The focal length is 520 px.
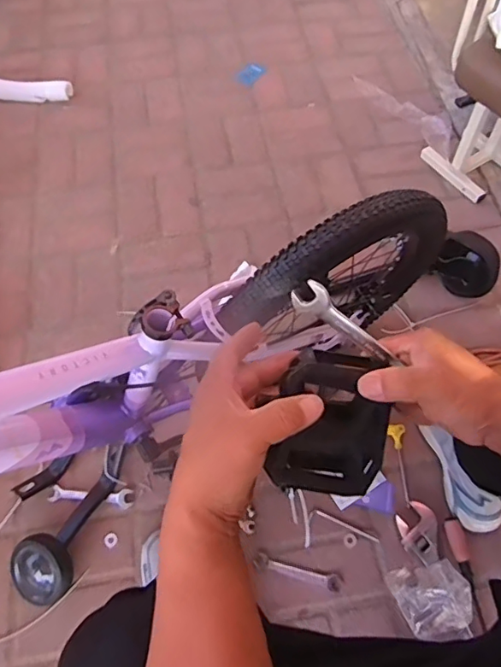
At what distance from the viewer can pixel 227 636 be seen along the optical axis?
341mm

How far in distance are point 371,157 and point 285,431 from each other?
3.655 feet

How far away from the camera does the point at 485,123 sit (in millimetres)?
1285

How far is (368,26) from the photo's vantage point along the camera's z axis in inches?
62.39

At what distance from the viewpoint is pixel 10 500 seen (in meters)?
0.91

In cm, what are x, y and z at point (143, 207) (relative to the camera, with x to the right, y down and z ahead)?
(-26.0, -30.5, 124.7)

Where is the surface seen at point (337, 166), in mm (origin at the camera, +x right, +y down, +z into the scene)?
(219, -423, 1298)

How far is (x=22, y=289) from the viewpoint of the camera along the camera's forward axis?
115.5 cm

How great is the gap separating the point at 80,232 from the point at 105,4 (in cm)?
91.2

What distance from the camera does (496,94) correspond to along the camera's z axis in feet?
3.37

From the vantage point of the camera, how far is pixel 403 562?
2.867ft

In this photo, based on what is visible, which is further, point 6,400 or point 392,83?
point 392,83

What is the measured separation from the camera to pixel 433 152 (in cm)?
128.6

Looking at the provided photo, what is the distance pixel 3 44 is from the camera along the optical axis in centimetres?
151.9

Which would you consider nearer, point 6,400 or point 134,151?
point 6,400

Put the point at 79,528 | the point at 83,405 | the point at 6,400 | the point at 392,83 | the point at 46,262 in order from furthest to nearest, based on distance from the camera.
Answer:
the point at 392,83 → the point at 46,262 → the point at 79,528 → the point at 83,405 → the point at 6,400

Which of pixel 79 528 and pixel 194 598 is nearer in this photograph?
pixel 194 598

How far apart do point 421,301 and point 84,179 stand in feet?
2.81

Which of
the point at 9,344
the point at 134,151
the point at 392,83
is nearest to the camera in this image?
the point at 9,344

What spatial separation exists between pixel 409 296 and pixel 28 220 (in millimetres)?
902

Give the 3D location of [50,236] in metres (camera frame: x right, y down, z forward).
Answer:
(-0.474, -0.229, 1.218)

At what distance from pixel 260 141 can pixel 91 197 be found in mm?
456

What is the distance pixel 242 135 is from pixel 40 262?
609 mm
